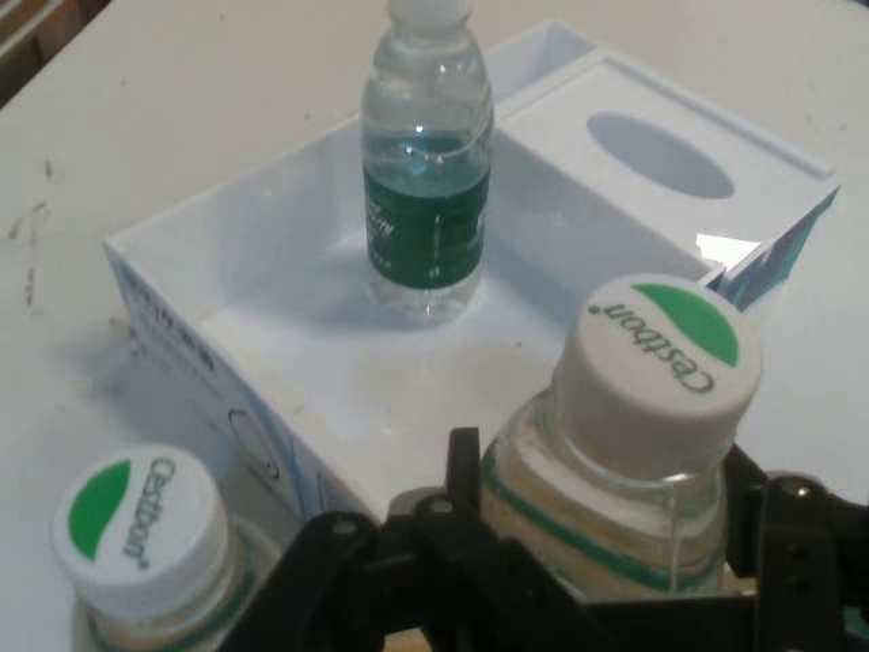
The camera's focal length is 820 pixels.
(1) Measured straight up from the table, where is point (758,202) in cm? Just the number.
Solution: 7.6
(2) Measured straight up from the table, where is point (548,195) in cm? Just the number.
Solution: 6.0
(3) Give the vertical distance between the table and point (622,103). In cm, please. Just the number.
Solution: 7.6
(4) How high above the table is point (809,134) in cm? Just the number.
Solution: 0.0
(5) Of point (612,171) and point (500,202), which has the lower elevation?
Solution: point (500,202)
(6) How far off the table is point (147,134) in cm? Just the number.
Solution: 0.0
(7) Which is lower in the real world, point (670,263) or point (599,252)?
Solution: point (599,252)
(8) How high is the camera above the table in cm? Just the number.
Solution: 33.7
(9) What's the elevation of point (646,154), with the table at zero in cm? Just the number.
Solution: 6.3
